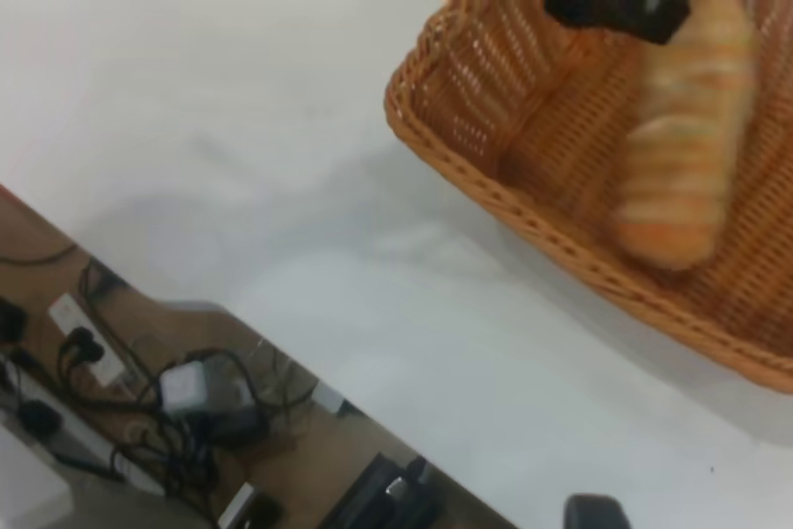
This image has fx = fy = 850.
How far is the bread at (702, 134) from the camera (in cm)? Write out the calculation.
Physical size ≈ 5.9 cm
Edge pixels: (637, 121), (742, 143)
Size in the image = √((742 − 637)² + (143 − 121)²) = 107 px
Depth = focal length × physical size ÷ size in the image = 850 × 5.9 ÷ 107 = 46.9 cm
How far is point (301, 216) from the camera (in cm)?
56.9
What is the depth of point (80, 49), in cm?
67.4
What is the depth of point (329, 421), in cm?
152.4
